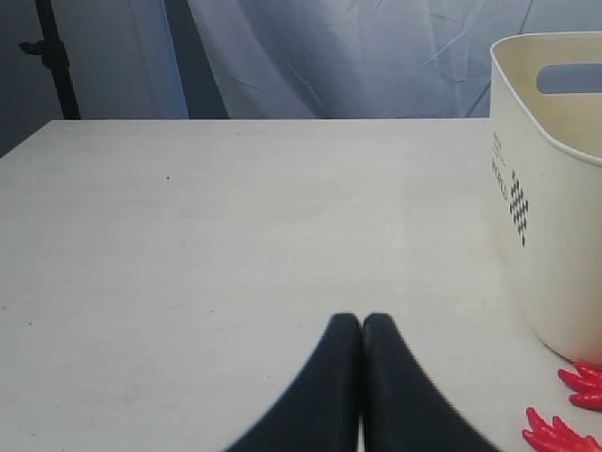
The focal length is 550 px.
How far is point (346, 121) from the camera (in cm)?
69.7
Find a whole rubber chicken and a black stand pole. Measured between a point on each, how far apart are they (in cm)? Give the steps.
Whole rubber chicken: at (601, 389), depth ≈ 32.3 cm
Black stand pole: at (51, 47), depth ≈ 75.6 cm
Offset across the image ≈ 64.2 cm
Depth offset = 75.6 − 32.3 = 43.3 cm
Total distance = √(offset across the image² + depth offset²) = √(64.2² + 43.3²) = 77.4 cm
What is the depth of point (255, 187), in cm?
55.7
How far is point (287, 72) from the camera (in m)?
0.89
